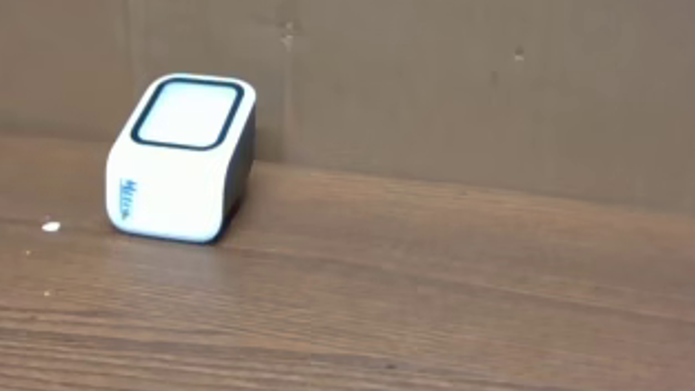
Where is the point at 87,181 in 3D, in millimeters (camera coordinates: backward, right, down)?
(-600, -221, -12)

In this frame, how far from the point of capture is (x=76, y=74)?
66.8 centimetres

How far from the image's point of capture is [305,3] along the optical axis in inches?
23.67

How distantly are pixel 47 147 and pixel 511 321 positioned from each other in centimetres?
45.3

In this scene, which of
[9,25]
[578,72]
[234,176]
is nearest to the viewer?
[234,176]

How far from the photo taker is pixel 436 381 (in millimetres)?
398

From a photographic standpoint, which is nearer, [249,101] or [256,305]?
[256,305]

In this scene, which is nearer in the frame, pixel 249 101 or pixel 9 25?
pixel 249 101

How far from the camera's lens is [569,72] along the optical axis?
583 mm

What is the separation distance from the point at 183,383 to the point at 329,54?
1.080ft

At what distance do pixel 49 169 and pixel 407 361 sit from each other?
37.9 cm

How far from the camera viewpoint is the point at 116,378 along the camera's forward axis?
1.253ft

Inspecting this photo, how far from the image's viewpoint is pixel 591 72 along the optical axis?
58.0 cm

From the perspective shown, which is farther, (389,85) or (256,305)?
(389,85)

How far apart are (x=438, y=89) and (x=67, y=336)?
0.354m

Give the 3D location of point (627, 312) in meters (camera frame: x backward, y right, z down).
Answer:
(-0.470, 0.177, 0.074)

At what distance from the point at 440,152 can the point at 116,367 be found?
34.4 centimetres

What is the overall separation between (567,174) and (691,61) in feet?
0.419

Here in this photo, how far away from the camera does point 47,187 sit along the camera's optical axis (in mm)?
587

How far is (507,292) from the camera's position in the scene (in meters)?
0.483

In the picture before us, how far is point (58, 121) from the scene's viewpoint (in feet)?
2.268

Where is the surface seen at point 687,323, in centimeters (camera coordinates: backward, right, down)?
(-46.4, 21.2, 8.0)

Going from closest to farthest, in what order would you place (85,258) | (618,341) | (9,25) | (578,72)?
(618,341)
(85,258)
(578,72)
(9,25)
